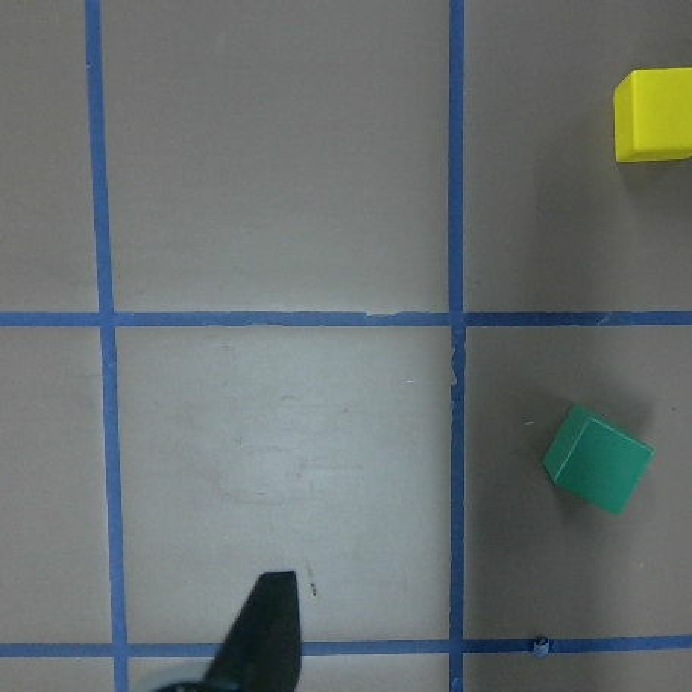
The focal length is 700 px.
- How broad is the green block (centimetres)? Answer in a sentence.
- The span of the green block from edge to edge is 5.9cm.
